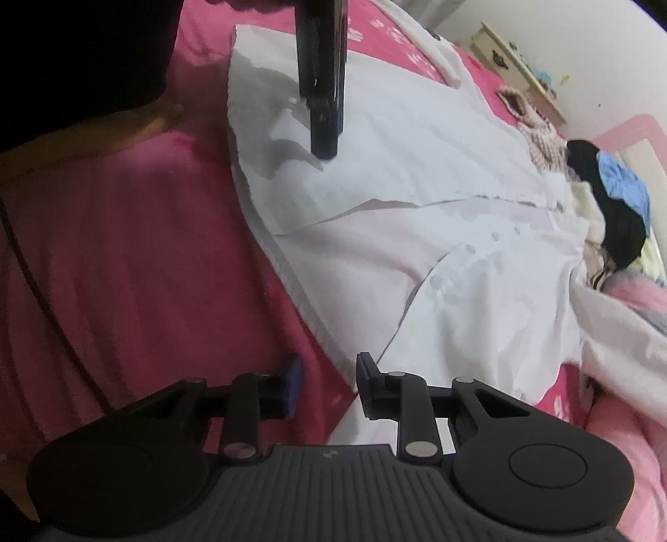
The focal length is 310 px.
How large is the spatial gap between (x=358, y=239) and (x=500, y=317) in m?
0.160

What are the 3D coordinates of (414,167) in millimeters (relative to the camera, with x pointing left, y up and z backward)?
(-79, 115, -284)

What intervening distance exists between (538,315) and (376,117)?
285 mm

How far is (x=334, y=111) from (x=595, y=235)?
65.6 cm

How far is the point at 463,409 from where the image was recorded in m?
0.076

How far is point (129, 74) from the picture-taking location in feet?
0.454

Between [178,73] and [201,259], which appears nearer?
[201,259]

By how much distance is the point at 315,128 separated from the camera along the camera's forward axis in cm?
19.0

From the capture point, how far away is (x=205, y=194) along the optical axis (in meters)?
0.178

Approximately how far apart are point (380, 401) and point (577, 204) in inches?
27.72

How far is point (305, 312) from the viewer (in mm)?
182

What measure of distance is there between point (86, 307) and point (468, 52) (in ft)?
5.820

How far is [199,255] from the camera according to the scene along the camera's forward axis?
166 mm

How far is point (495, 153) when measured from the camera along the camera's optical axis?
408 millimetres

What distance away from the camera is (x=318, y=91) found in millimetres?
144

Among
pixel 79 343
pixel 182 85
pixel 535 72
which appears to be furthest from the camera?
pixel 535 72

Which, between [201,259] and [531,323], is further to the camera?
[531,323]

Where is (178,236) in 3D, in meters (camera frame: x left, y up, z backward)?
(0.088, 0.028, -0.163)

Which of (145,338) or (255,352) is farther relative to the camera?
(255,352)

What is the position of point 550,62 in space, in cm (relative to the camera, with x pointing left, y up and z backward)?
(-119.1, 121.6, -105.9)

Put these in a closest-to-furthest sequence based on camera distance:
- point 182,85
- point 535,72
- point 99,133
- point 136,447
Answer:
point 136,447 < point 99,133 < point 182,85 < point 535,72

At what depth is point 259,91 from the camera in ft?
0.721

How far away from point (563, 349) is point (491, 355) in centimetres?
17.0
